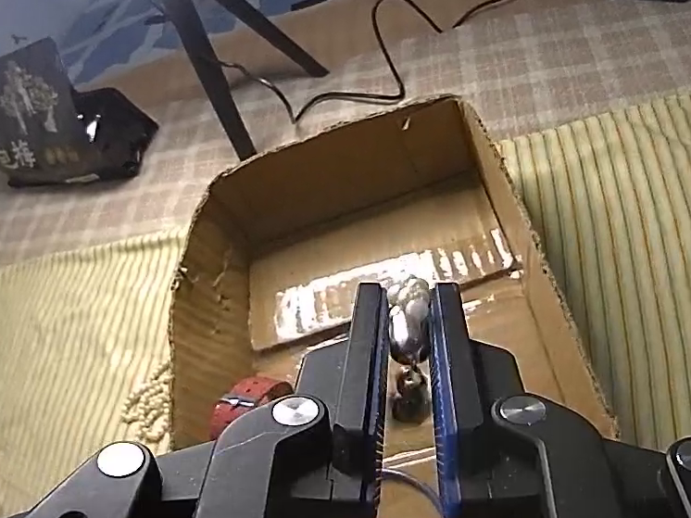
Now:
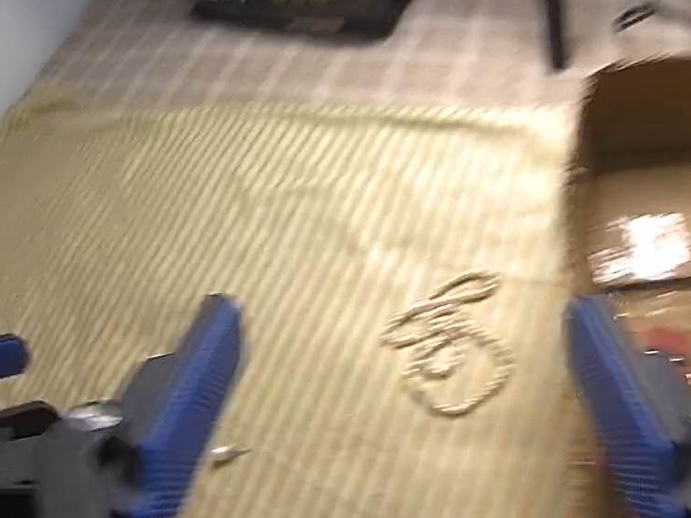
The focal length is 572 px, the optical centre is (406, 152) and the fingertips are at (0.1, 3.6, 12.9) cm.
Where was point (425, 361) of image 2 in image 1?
[146, 430]
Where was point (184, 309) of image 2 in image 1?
[11, 420]
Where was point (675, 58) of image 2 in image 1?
[272, 152]
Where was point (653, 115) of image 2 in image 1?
[286, 200]
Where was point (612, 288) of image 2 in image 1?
[265, 352]
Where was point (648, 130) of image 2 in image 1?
[289, 212]
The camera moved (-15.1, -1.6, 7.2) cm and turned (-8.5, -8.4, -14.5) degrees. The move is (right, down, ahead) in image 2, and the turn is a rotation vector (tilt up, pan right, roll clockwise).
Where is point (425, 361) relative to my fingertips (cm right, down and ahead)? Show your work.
Match in image 1: (146, 430)
Lens distortion: too large to triangulate
Depth by eye ≈ 25.6 cm
Right of the camera ≈ 0.9 cm
Down from the camera ≈ 9.8 cm
From the fingertips = (right, down, depth) − fingertips = (0.9, 9.8, 25.6) − (0.1, 3.6, 12.9) = (0.8, 6.2, 12.7) cm
Between the fingers? no
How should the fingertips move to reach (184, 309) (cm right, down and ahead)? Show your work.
Match in image 1: (11, 420)
Lens distortion: too large to triangulate
Depth by eye ≈ 30.9 cm
Right of the camera ≈ -13.0 cm
Down from the camera ≈ 9.2 cm
From the fingertips = (right, down, depth) − fingertips = (-13.0, 9.2, 30.9) − (0.1, 3.6, 12.9) = (-13.1, 5.6, 18.0) cm
Between the fingers? no
